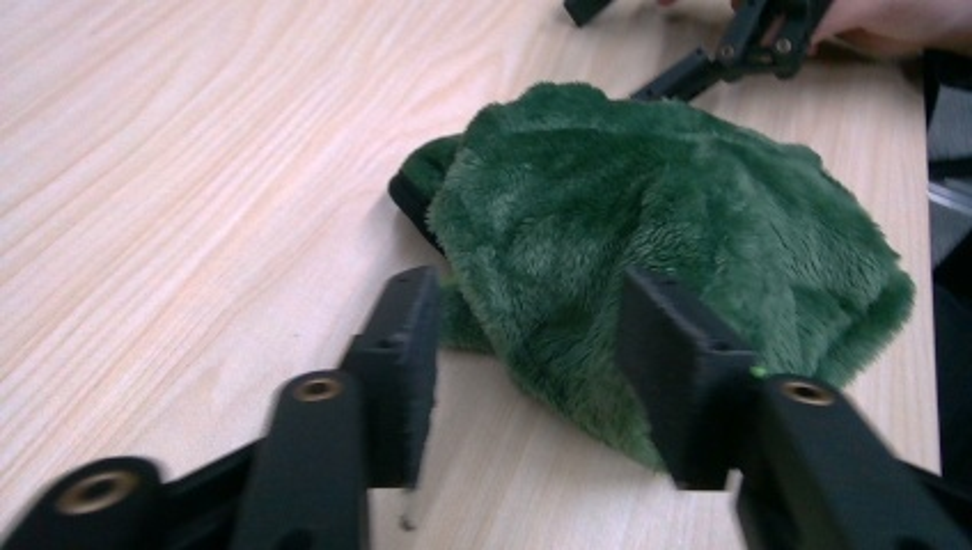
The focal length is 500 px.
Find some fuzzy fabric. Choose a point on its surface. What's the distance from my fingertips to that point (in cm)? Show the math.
Where the fingertips would meet: at (528, 308), depth ~ 11.4 cm
Fuzzy fabric: at (663, 230), depth ~ 13.3 cm
Forward = object depth - fingertip depth = 13.3 - 11.4 = 1.9 cm
Right of the fingertips ~ 3.8 cm
Down from the fingertips ~ -2.0 cm
Straight-line distance = sqrt(forward**2 + right**2 + down**2) = sqrt(1.9**2 + 3.8**2 + (-2.0)**2) = 4.7 cm
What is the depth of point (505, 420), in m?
0.178
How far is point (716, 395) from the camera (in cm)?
7.3
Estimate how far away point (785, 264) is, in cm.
14.2
